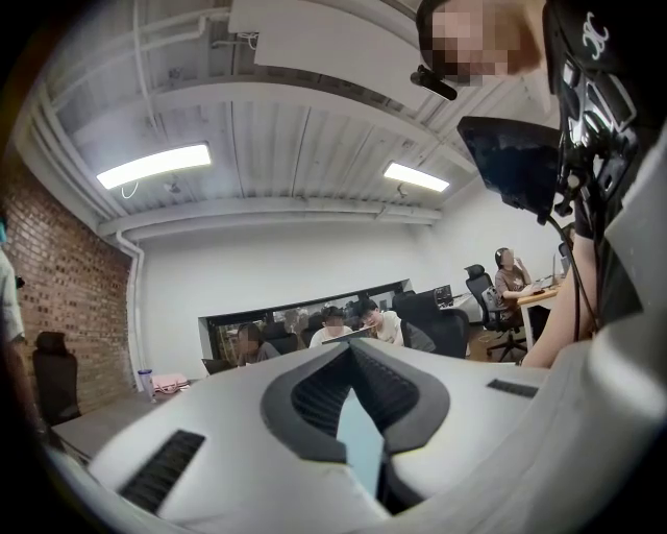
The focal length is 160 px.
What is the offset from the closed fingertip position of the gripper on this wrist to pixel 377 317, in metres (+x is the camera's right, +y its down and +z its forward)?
(0.356, 0.449, 1.246)

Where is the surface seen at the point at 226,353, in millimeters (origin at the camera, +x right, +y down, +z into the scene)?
(-1558, 1278, 1756)

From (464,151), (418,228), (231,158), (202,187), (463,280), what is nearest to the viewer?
(231,158)

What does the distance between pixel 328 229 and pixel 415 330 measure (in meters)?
2.077

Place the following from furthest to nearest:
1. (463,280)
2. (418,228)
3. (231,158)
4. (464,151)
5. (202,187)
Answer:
(418,228) > (463,280) > (464,151) > (202,187) > (231,158)

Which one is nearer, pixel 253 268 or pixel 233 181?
pixel 233 181

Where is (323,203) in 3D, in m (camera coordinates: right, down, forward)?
(-0.172, -0.718, 1.858)

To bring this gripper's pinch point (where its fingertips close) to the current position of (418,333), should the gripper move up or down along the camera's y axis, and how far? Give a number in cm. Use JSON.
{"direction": "down", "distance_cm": 37.7}

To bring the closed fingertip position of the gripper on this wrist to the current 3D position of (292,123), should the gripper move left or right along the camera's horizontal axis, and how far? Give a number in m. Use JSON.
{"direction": "left", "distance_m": 0.448}

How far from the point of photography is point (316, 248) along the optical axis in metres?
2.435

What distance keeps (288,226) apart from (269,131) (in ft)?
4.533

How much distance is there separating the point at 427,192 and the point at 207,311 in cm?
408.6

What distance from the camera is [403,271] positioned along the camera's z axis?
9.329 ft

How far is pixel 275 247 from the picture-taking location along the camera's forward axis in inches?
87.72

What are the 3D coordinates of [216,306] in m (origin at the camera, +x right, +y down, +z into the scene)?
(-1.582, 0.573, 1.712)

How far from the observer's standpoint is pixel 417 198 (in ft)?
9.282

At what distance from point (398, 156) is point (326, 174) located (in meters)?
1.039

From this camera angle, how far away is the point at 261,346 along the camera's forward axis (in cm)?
124.1

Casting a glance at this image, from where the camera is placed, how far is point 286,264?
221.4 cm

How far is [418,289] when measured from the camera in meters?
2.840

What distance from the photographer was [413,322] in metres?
0.877

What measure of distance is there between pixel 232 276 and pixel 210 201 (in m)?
1.009

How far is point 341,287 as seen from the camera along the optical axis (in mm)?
2401

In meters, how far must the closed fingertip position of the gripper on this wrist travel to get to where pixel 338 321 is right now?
1.301

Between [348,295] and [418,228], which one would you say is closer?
[348,295]

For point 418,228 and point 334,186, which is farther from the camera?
point 418,228

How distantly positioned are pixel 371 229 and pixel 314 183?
1.371 metres
